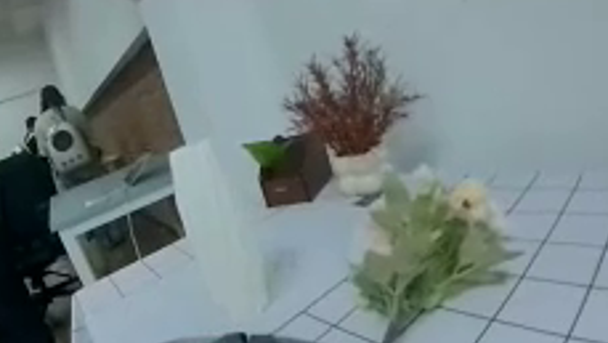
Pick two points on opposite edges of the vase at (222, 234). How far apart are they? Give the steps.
Real span ≈ 7.2 cm
Edge pixels: (192, 247), (251, 223)
Span in the image = √((251 - 192)² + (247 - 223)²) = 64 px
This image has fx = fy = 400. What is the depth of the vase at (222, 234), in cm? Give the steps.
Distance = focal length · real span / span in the image = 400 · 7.2 / 64 = 45.0 cm
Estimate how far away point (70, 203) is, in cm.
183.0
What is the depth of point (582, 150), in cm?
52.9
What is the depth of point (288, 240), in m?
0.623
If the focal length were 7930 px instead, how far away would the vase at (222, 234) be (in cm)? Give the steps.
Distance = focal length · real span / span in the image = 7930 · 7.2 / 64 = 892.1 cm
